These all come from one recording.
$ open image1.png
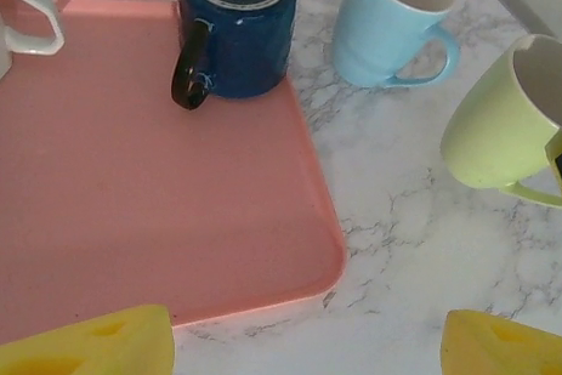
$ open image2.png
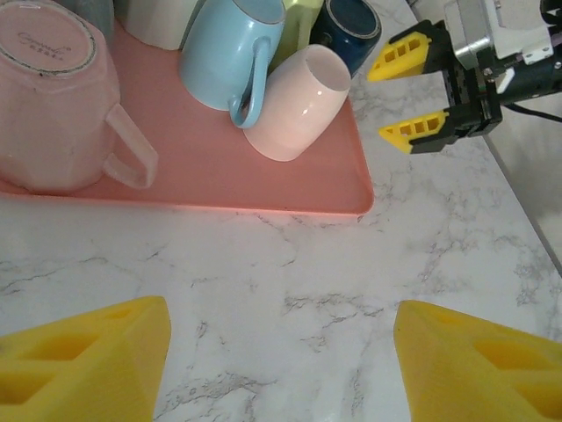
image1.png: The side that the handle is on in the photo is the left.
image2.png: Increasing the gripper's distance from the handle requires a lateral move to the right.
